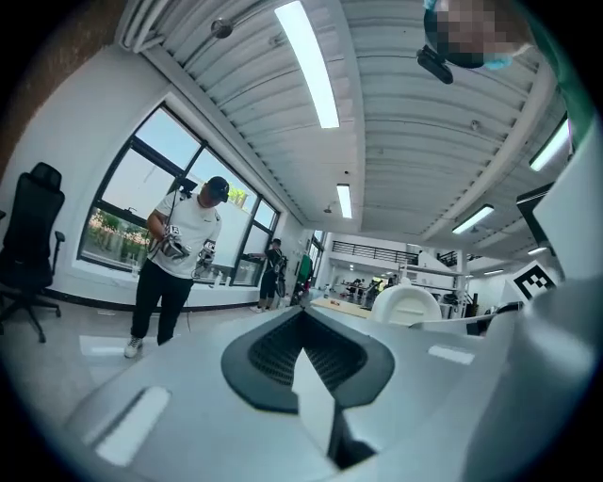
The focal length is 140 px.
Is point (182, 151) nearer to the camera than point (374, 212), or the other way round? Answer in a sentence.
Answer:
Point (182, 151) is the nearer one.
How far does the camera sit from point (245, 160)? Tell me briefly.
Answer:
Somewhere near 2.24 m.
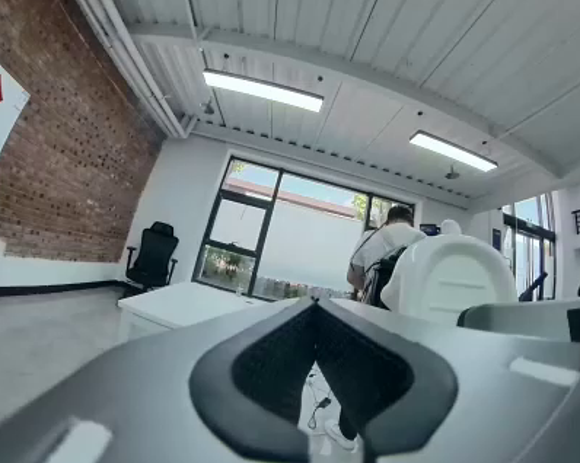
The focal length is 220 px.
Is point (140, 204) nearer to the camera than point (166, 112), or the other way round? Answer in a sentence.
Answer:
Point (166, 112) is the nearer one.
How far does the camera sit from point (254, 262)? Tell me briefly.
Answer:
Somewhere near 3.53 m.
